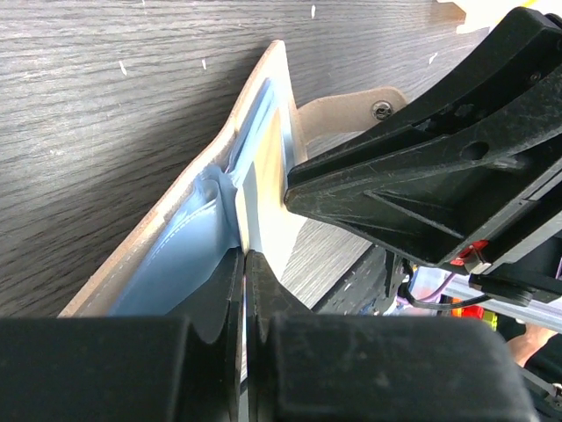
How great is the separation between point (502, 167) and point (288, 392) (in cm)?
14.7

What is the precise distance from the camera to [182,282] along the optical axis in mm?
132

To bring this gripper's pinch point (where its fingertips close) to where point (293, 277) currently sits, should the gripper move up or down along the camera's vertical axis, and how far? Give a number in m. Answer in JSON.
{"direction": "down", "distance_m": 0.023}

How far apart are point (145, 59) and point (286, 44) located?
8.1cm

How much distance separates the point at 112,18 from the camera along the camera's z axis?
0.10 meters

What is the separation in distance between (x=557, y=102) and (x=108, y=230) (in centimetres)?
15.5

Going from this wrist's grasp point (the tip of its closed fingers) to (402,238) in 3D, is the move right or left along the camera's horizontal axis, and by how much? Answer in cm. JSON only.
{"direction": "right", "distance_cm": 7.4}

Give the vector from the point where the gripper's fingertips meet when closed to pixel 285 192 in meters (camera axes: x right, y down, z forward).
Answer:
(0.018, -0.027, 0.029)

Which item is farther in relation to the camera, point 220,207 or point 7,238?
point 220,207

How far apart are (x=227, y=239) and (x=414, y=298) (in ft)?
1.36

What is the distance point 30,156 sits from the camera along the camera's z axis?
0.09 m

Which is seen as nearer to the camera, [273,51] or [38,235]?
[38,235]

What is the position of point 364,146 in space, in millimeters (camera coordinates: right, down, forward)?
(38, -30, 179)

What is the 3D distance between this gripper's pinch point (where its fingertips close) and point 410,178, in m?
0.07

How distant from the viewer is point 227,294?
0.315 ft

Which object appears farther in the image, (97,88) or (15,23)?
(97,88)

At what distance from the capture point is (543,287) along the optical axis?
0.38 metres

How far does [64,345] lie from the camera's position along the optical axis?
0.03 meters

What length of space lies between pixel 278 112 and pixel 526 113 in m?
0.09

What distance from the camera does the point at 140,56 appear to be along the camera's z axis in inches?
4.52

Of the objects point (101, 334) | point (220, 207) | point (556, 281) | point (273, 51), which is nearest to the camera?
point (101, 334)

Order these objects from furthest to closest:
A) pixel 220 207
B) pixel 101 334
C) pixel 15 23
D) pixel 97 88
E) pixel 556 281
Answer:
pixel 556 281 > pixel 220 207 > pixel 97 88 > pixel 15 23 > pixel 101 334

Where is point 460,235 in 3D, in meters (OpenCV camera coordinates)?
(0.078, 0.011, 0.172)

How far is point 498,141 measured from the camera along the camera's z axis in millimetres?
142

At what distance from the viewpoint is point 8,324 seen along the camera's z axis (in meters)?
0.03

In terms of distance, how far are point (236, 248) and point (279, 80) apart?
75mm

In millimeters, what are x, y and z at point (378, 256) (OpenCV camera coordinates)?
(95, 45, 384)
